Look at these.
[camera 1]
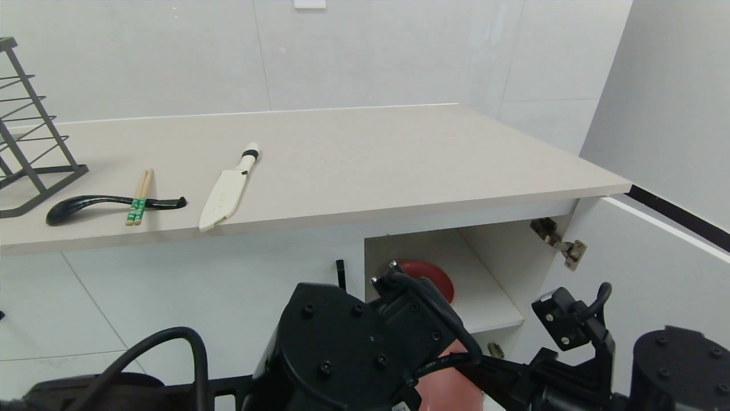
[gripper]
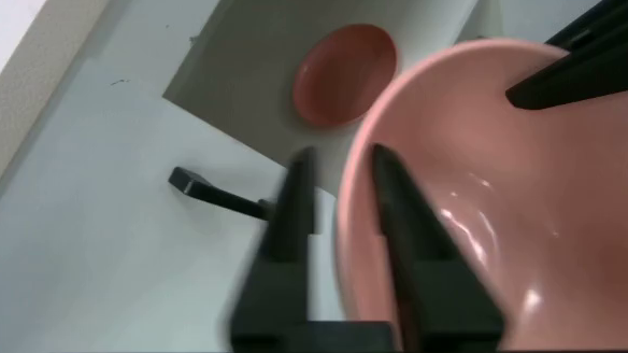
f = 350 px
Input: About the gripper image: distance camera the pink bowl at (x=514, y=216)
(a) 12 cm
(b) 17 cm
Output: b
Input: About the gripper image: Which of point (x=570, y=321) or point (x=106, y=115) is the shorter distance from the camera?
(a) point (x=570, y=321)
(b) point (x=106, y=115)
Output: a
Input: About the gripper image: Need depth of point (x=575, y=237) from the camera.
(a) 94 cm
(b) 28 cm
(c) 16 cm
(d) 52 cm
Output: c
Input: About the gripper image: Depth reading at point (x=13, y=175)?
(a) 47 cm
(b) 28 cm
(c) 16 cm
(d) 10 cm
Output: c
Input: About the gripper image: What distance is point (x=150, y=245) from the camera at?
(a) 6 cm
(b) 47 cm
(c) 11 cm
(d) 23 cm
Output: d
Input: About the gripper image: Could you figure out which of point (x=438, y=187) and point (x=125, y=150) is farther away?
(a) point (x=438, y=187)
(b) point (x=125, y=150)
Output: b
